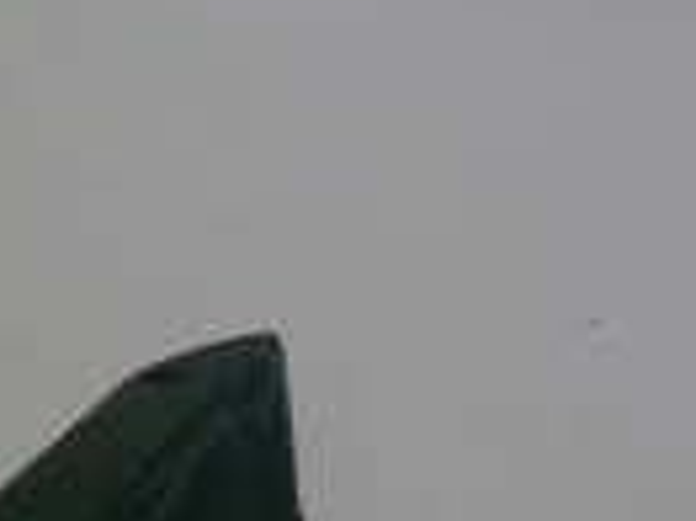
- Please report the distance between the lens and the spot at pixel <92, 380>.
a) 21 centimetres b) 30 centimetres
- a) 21 centimetres
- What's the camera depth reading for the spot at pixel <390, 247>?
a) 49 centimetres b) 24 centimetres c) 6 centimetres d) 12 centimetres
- b) 24 centimetres
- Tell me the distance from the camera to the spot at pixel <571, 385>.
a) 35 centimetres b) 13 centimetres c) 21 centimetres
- c) 21 centimetres
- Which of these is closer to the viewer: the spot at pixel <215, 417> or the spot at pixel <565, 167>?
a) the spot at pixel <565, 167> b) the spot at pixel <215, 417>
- b) the spot at pixel <215, 417>
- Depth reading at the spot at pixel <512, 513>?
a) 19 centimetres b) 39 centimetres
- a) 19 centimetres
